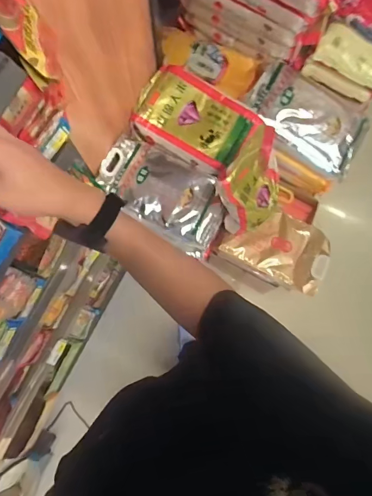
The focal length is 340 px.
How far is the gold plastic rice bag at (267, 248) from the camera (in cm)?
131.5
